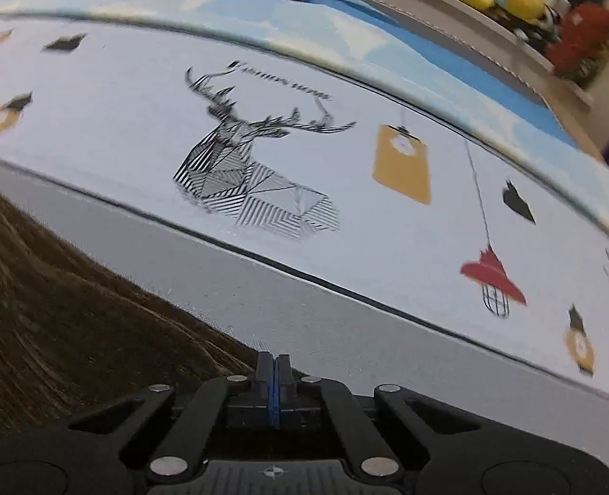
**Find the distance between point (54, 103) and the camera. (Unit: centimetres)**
29.2 centimetres

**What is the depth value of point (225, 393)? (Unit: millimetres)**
86 millimetres

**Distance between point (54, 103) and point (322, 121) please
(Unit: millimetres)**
295 millimetres

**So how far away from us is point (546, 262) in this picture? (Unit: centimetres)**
34.6 centimetres

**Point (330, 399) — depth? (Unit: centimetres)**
8.5 centimetres

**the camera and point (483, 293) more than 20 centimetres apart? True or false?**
True

